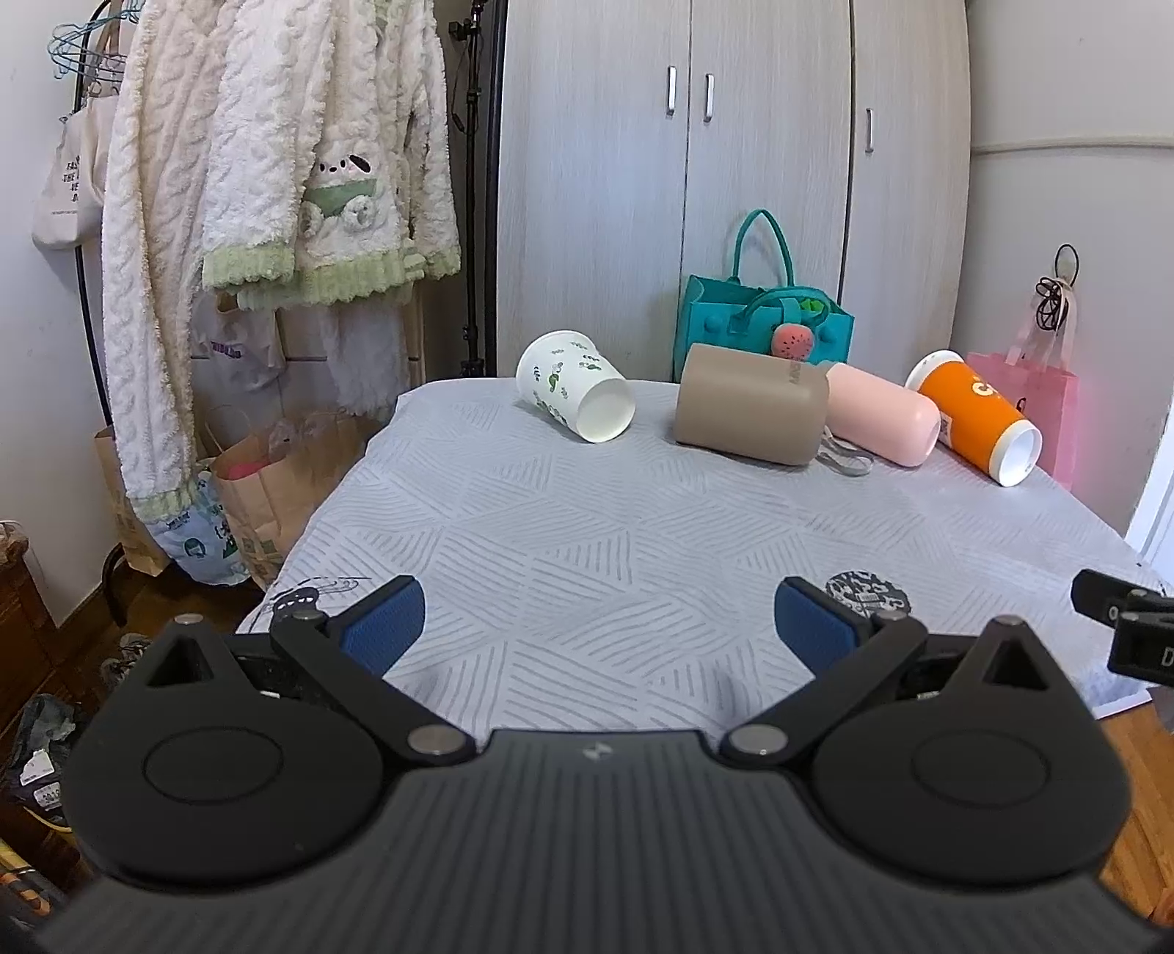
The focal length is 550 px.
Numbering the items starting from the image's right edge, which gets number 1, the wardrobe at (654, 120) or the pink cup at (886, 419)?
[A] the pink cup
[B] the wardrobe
[A]

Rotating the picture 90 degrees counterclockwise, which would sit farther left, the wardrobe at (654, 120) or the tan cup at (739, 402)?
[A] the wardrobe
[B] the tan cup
[A]

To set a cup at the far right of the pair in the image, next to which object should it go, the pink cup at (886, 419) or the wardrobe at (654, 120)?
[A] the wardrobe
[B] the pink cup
[B]

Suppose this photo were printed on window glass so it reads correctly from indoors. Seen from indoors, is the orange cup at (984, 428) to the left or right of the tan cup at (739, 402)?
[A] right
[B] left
[A]

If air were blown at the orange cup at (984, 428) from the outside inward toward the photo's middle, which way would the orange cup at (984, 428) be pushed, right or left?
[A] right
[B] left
[B]

